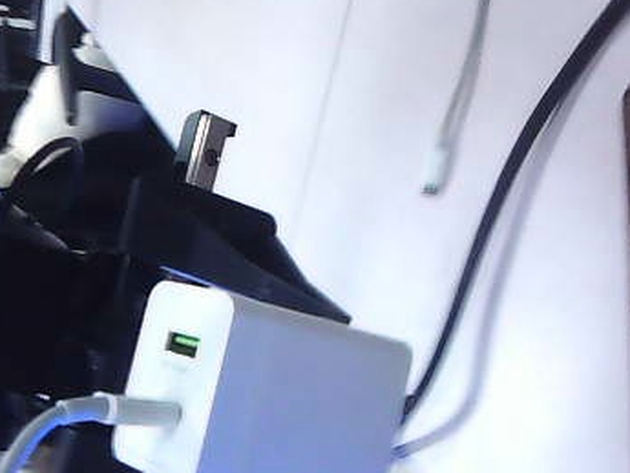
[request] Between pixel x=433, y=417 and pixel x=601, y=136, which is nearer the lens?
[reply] pixel x=601, y=136
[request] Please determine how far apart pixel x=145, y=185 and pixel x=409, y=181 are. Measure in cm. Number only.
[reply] 24.0
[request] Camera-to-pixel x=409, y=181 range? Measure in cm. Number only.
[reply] 48.8
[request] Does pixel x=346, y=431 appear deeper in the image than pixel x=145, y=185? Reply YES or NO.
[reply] NO
